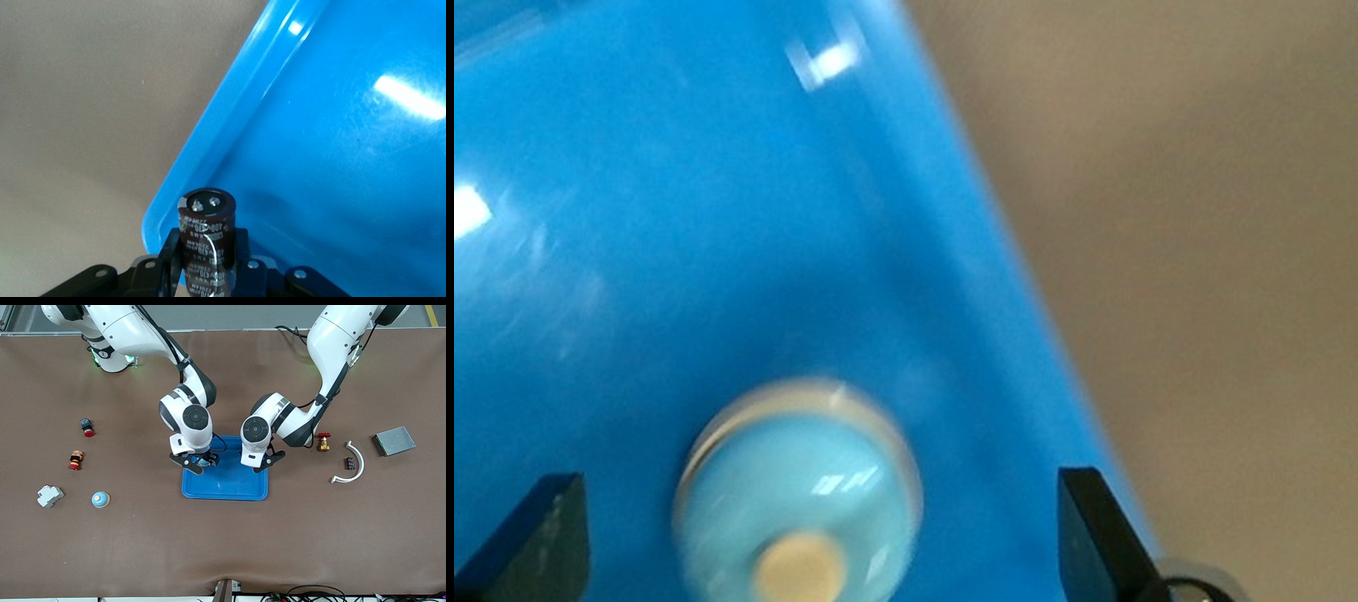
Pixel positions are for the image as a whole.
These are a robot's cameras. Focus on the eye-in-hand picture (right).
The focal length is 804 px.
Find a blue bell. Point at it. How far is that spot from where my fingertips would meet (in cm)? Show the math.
Where the fingertips would meet: at (821, 485), depth ≈ 16.4 cm
Blue bell: at (800, 514), depth ≈ 18.4 cm
Ahead = object depth - fingertip depth = 18.4 - 16.4 = 2.0 cm
Right of the fingertips ≈ -0.6 cm
Down from the fingertips ≈ 1.4 cm
Distance = √(ahead² + right² + down²) = √(2.0² + (-0.6)² + 1.4²) = 2.5 cm
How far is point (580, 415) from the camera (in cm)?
21.8
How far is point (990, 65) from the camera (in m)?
0.219
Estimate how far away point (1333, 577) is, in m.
0.245
